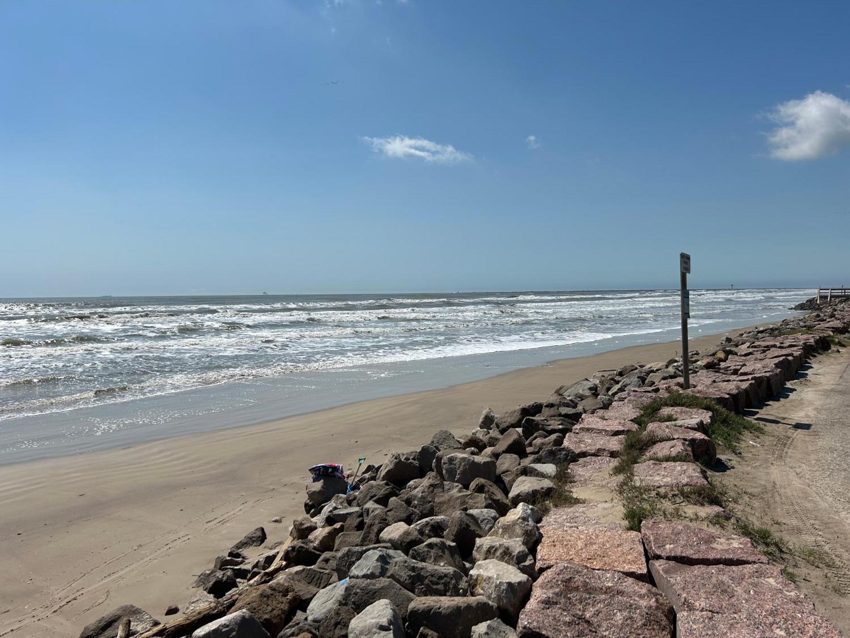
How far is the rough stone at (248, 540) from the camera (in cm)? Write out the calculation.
Opposite edges: (230, 550), (264, 529)
True size ≈ 32.3 cm
Size in pixels = √((264 - 230)² + (550 - 529)²) = 40 px
Focal length ≈ 550 px
Distance from the camera = focal length × true size / size in pixels = 550 × 32.3 / 40 = 444.1 cm
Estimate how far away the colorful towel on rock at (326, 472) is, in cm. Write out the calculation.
Opposite edges: (309, 473), (343, 470)
True size ≈ 33.3 cm
Size in pixels = √((343 - 309)² + (473 - 470)²) = 34 px
Distance from the camera = focal length × true size / size in pixels = 550 × 33.3 / 34 = 538.7 cm
